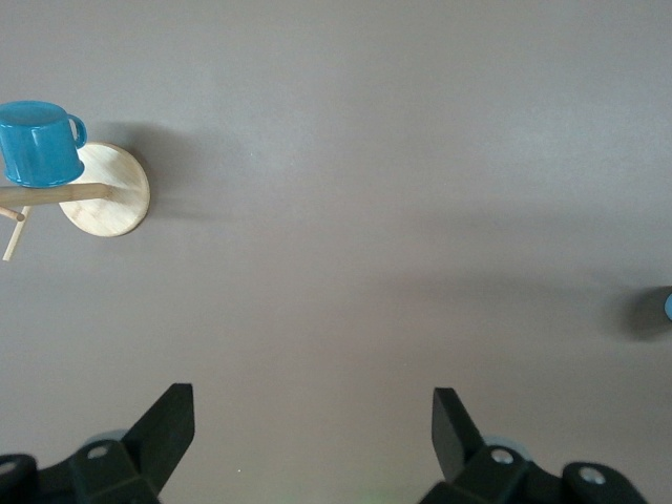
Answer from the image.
1. Give me the range from the camera to the spot at 353,161. Reply in plain English.
I'd estimate 0.55 m.
2. How far is the spot at 498,290 from me, looking through this camera? Reply in plain English.
0.58 m.
3. Taking 1 m as the threshold, is the spot at 427,330 beyond it from the camera?
no
4. Determine the distance from the spot at 428,480 to the spot at 498,290. Reply in plain English.
About 0.33 m, straight-line.
5. Quick one: the spot at 428,480 or the spot at 369,186, which is farther out from the camera? Reply in plain English.
My answer is the spot at 428,480.
6. What's the range from the camera to the spot at 496,303? Reply in plain English.
Close to 0.59 m.
7. How far is the spot at 406,374 from where the picture was taken? Reply in plain English.
That's 0.61 m.
